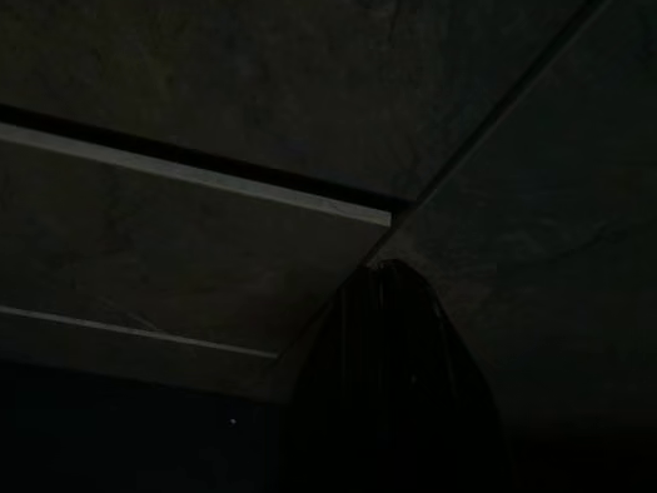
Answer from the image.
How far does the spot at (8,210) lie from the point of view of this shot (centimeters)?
26.1 cm
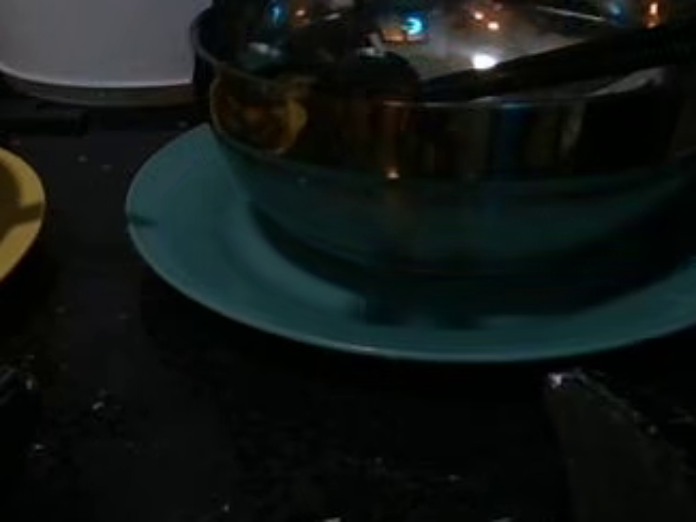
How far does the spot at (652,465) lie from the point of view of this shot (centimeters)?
8.9 cm
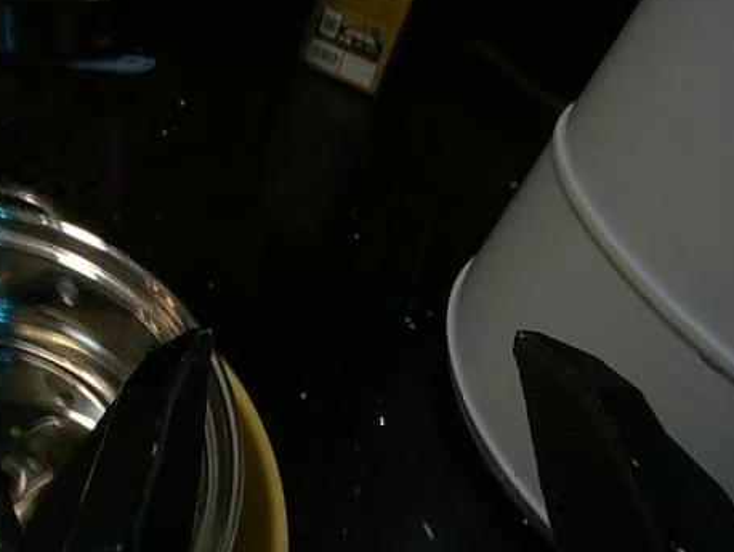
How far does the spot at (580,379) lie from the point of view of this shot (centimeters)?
9.4 cm
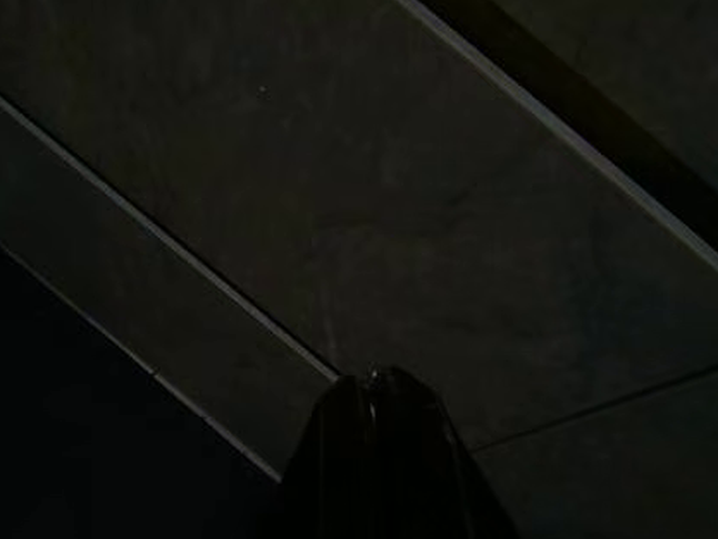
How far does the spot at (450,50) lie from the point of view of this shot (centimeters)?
23.4 cm
